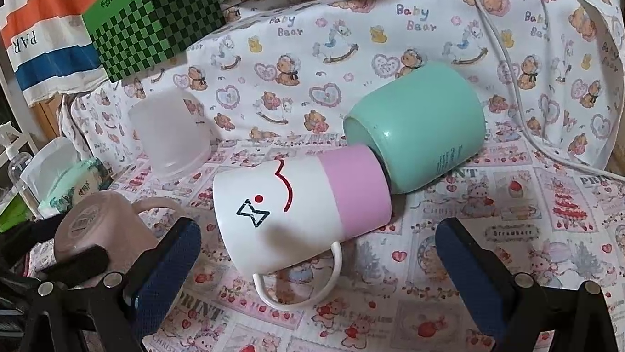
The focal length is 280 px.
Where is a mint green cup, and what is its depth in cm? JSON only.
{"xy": [422, 123], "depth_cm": 18.8}
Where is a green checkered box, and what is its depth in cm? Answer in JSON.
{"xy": [161, 7], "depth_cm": 28.1}
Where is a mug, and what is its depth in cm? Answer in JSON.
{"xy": [281, 212], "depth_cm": 16.0}
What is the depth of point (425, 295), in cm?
15.0
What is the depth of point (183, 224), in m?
0.100
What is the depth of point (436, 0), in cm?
22.2
